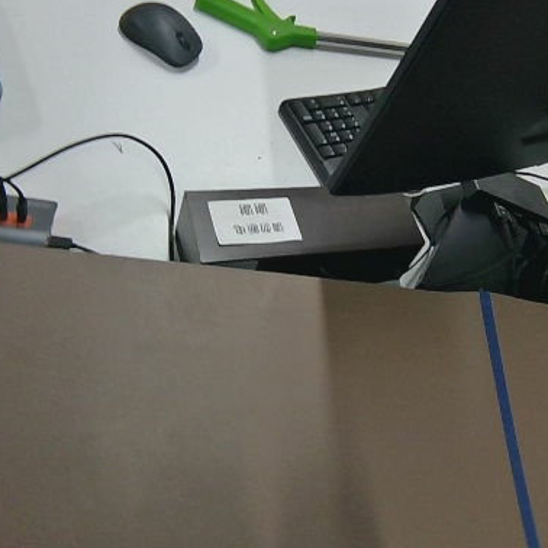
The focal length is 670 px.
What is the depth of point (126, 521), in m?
0.399
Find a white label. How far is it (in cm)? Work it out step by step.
Position in the image: (245, 222)
Edges: (214, 223), (295, 219)
Size in the image = sqrt((295 - 214)**2 + (223 - 219)**2) = 81 px
Real size ~ 7.6 cm
Distance from the camera = focal length * real size / size in the image = 670 * 7.6 / 81 = 62.9 cm
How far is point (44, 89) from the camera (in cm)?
71.7
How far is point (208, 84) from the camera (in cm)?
80.2
